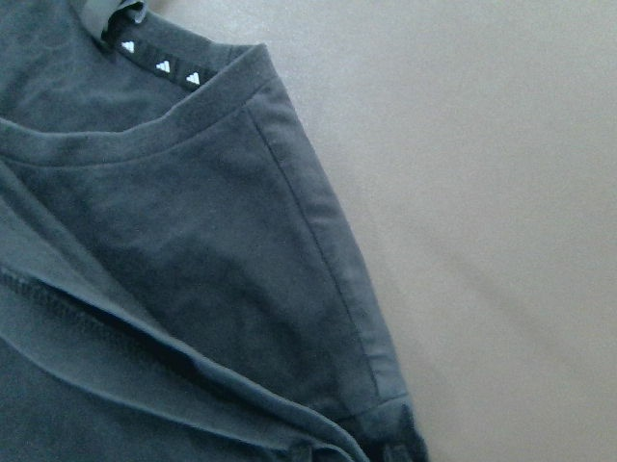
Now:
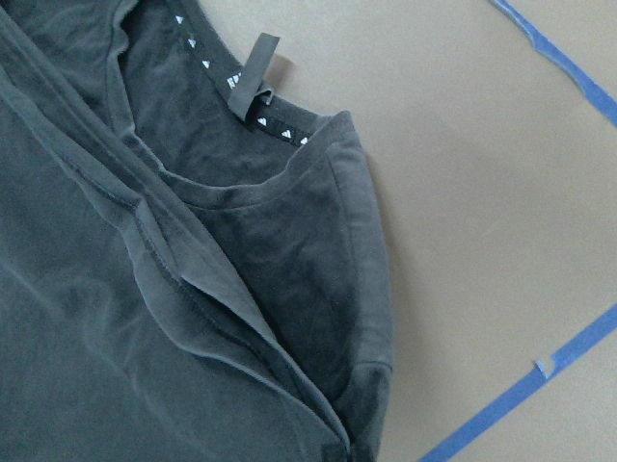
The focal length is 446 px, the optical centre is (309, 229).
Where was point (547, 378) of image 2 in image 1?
out of view
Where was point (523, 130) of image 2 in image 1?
out of view
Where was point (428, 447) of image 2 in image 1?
out of view
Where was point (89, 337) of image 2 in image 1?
out of view
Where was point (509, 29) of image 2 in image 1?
out of view
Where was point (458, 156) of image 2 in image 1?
out of view
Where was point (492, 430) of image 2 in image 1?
out of view
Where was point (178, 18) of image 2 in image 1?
out of view
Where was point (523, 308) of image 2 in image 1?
out of view
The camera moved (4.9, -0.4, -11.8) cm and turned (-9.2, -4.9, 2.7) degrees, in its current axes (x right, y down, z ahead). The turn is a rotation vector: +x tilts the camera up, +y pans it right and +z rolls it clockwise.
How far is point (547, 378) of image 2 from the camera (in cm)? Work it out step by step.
Match in image 1: out of view, so can't triangulate
Depth ≈ 25.0 cm
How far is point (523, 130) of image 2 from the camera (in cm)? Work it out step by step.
Match in image 1: out of view, so can't triangulate
Depth ≈ 26.2 cm
